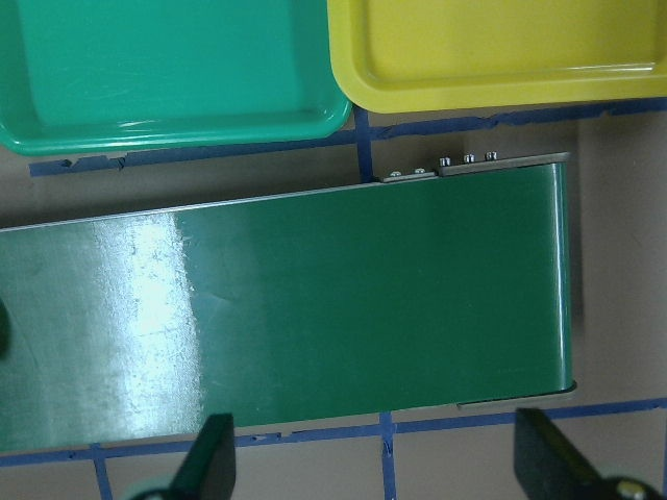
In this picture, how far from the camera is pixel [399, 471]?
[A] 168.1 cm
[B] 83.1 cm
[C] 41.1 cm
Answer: C
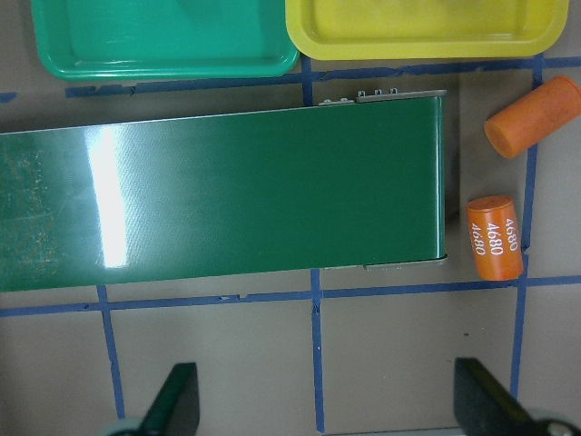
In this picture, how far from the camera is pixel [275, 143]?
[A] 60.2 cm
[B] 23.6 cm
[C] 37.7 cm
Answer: C
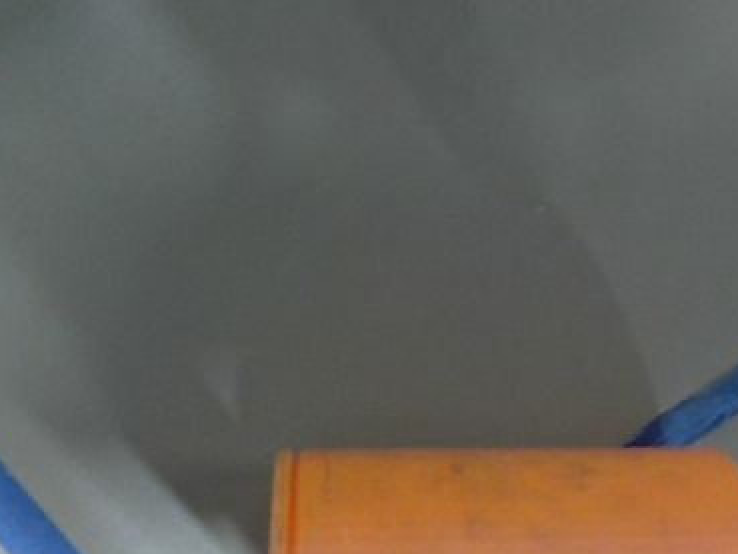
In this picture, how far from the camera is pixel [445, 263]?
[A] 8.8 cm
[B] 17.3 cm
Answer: B
